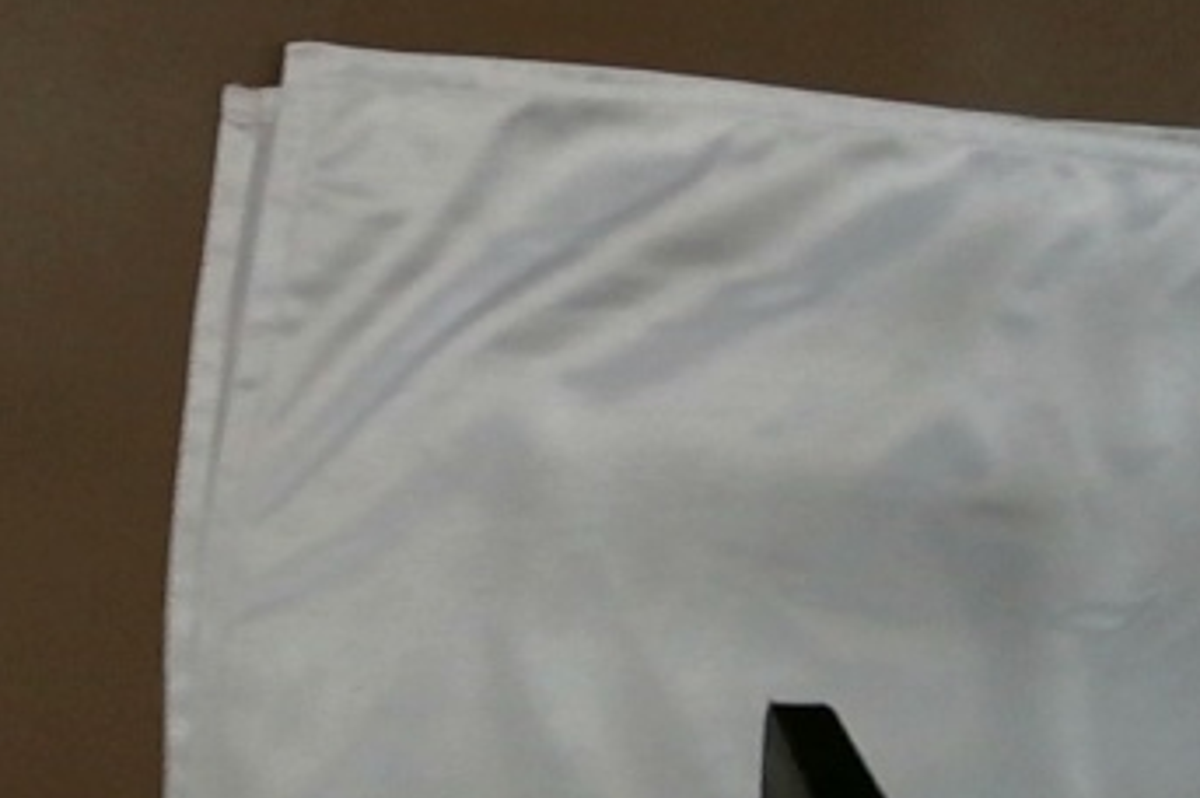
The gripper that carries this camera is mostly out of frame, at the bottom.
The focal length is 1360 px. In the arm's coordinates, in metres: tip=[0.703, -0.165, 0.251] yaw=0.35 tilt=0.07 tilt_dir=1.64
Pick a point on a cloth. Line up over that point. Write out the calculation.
Cloth: at (897, 558)
Spot straight below the gripper: (403, 442)
Offset right in the image ≈ 0.153 m
Offset up in the image ≈ -0.040 m
Image right, in the arm's axes = (cos(yaw), sin(yaw)) = (cos(0.35), sin(0.35)) = (0.939, 0.343)
Image up, in the arm's axes = (-sin(yaw), cos(yaw)) = (-0.343, 0.939)
Move = offset right × image right + offset up × image up = 0.153 × (0.939, 0.343) + (-0.040) × (-0.343, 0.939) = (0.157, 0.015) m
Goal = tip + move = (0.703, -0.165) + (0.157, 0.015) = (0.860, -0.150) m
Distance to move = √(0.157² + 0.015²) = 0.158 m
Lined up already (within 0.02 m)? 0.158 ≥ 0.02, so no
